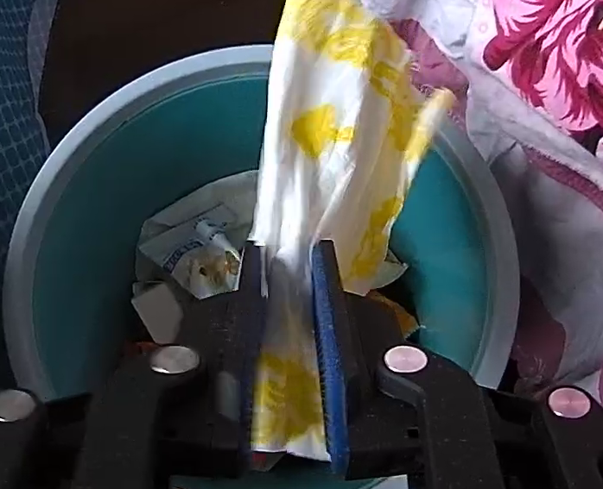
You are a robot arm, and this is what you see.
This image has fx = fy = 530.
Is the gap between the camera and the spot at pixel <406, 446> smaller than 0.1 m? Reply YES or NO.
YES
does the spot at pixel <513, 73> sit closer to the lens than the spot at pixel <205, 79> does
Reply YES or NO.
YES
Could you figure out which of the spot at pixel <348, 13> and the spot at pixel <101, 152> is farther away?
The spot at pixel <101, 152>
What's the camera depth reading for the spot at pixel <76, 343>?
About 0.26 m
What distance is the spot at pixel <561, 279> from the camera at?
About 0.29 m
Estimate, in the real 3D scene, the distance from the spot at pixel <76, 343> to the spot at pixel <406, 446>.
About 0.23 m
